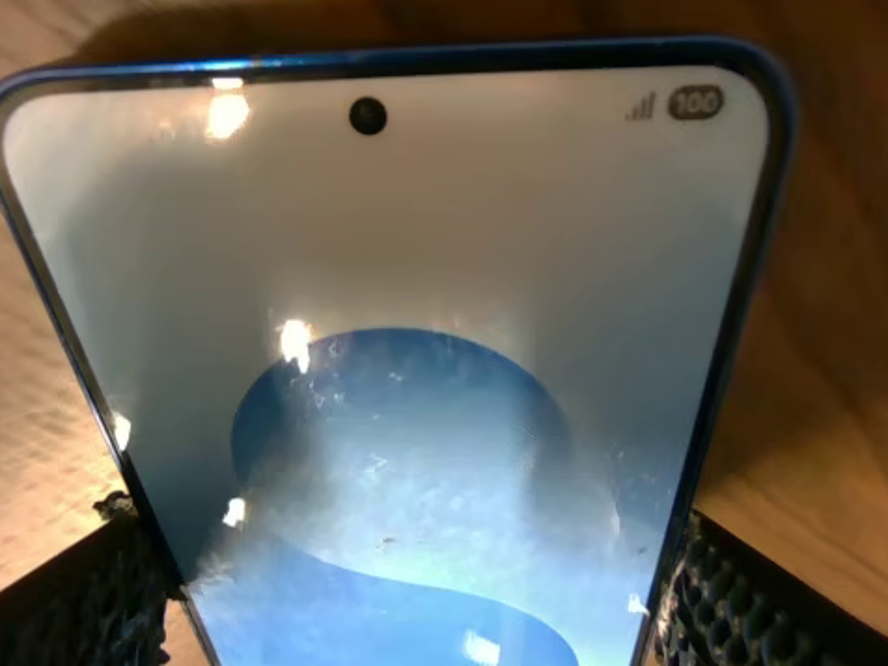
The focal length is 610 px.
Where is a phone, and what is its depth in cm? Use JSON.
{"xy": [392, 256], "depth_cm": 6.9}
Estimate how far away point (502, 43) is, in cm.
6.3
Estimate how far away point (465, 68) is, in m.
0.061
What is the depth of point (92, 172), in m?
0.066
